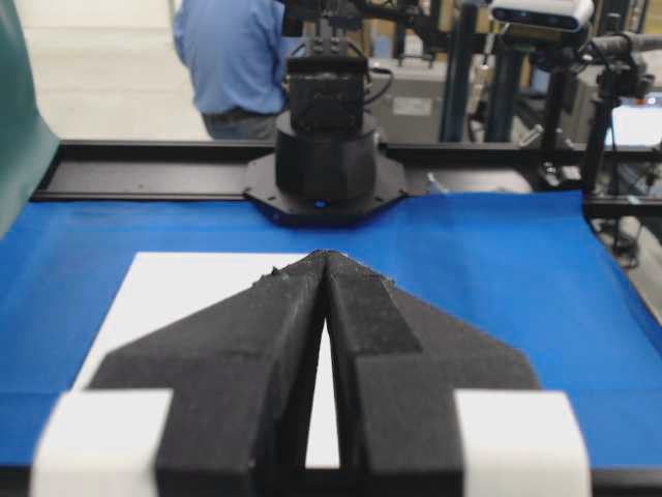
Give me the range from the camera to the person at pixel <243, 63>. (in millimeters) Approximately 2022 mm
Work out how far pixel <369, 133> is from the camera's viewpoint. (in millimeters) Approximately 762 mm
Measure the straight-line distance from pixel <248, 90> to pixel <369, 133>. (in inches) Approximately 55 in
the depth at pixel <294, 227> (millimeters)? Approximately 761 mm
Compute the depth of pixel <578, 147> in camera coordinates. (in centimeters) Approximately 92 cm
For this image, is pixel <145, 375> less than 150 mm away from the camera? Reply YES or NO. YES
